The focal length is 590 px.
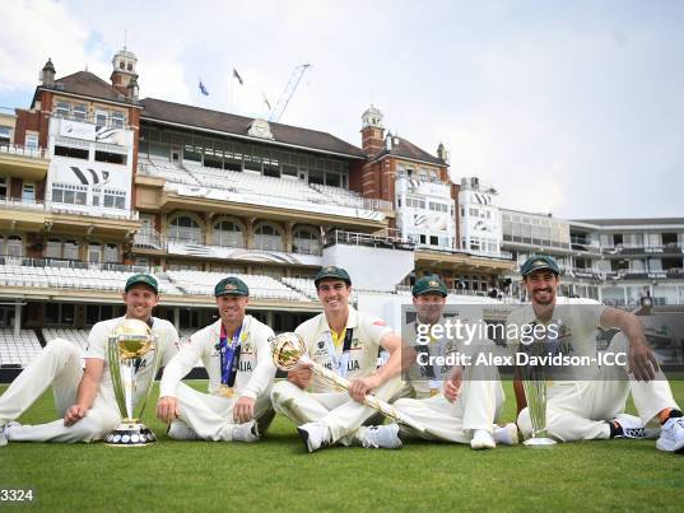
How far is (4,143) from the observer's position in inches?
1219

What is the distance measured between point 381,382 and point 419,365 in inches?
24.6

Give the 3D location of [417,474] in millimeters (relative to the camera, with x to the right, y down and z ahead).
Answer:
(502, 1456, 3938)

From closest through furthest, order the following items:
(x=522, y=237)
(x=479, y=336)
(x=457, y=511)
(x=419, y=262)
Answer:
(x=457, y=511), (x=479, y=336), (x=419, y=262), (x=522, y=237)

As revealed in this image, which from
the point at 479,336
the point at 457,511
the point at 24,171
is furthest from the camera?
the point at 24,171

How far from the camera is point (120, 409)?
532cm

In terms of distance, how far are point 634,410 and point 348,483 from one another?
7549 mm

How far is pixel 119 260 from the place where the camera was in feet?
112

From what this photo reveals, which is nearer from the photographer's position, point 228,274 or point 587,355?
point 587,355

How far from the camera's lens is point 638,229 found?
205 ft

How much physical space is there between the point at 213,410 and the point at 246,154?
39.1m

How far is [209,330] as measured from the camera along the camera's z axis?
19.5ft

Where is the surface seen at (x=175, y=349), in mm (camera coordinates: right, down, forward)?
(-1696, 945, 5942)

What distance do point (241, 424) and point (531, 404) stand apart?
2668 millimetres

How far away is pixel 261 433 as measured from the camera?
591 cm

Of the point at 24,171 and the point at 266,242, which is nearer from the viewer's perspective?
the point at 24,171

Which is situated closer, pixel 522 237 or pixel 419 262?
pixel 419 262

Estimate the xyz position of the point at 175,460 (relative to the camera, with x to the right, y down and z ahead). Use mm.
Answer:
(-1276, 1559, 4473)

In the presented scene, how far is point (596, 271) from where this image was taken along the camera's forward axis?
59860 mm

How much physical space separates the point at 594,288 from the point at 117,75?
47604mm

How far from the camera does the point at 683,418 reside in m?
4.86

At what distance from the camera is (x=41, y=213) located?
29428 mm

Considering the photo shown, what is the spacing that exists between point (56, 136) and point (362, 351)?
32450 millimetres
